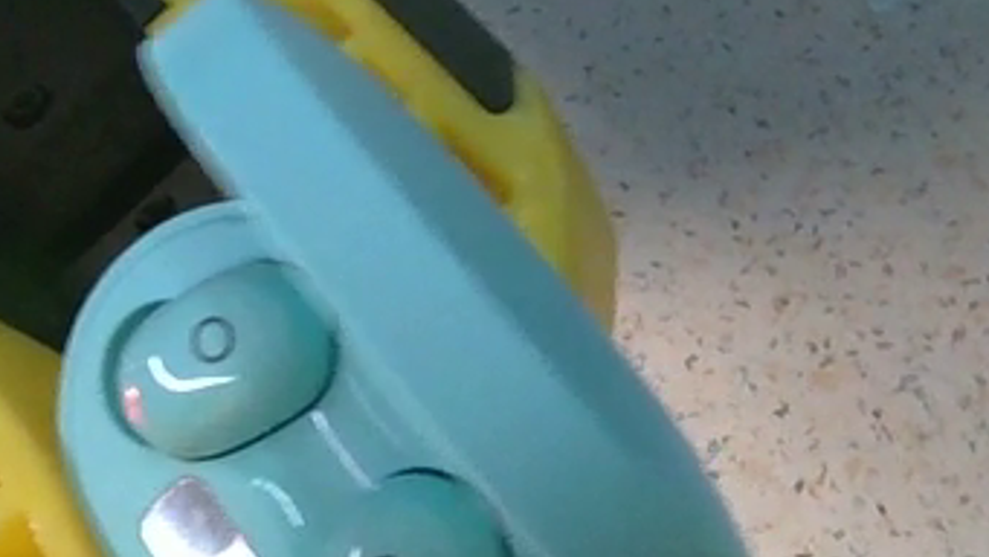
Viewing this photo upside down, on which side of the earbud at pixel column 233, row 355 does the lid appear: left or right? left
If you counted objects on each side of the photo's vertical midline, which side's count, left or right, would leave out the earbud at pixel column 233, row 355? right
